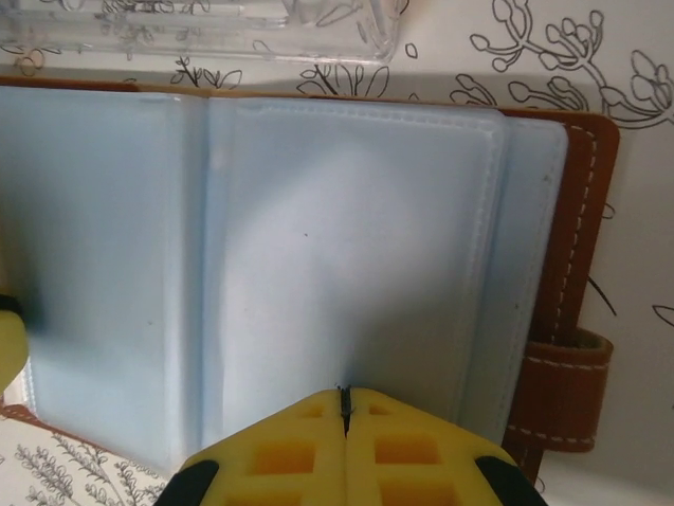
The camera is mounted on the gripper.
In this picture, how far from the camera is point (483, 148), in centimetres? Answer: 7.1
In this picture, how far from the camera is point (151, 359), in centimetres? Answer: 10.2
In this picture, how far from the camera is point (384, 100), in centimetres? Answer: 8.6
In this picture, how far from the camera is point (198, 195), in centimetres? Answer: 9.1
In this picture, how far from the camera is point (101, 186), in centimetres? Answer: 9.7
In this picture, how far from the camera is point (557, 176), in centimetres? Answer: 6.9
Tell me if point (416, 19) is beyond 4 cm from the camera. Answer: yep
